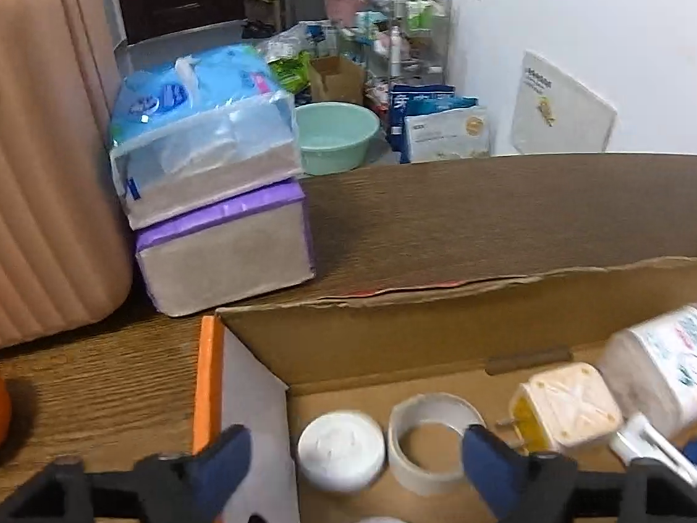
**What's the actual width across the white cap at pixel (341,449)? Use metres. Roughly is fine. Just the number.**
0.04

**Which object lies further away from the lens, the cardboard box at pixel (337,78) or the white cap at pixel (341,449)?**
cardboard box

**In three-dimensional space, how far apart are the white cap at pixel (341,449) and the tape roll at pixel (434,408)? Use metres. Roughly is fine. Just the number.**
0.05

